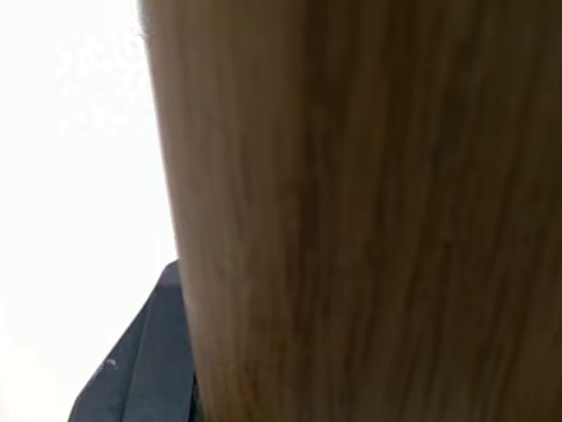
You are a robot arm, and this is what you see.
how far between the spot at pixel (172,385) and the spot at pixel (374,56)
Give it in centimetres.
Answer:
about 4.1 centimeters
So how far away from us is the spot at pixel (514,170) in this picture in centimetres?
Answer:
about 4.2 centimeters
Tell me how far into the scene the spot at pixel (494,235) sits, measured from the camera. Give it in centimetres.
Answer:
about 4.4 centimeters
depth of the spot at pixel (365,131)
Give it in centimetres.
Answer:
about 4.0 centimeters
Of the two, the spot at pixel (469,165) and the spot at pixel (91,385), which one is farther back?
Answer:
the spot at pixel (91,385)
